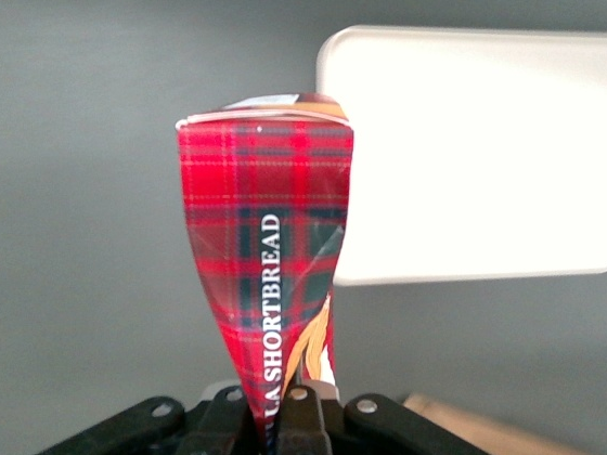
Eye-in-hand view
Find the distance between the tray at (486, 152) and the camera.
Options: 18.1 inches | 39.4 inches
18.1 inches
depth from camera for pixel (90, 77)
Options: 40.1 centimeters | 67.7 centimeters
40.1 centimeters
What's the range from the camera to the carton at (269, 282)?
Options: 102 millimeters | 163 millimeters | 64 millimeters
102 millimeters
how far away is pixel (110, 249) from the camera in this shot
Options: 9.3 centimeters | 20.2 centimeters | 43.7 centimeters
43.7 centimeters
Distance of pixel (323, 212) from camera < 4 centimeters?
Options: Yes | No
No
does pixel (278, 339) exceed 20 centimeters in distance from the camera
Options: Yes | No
No
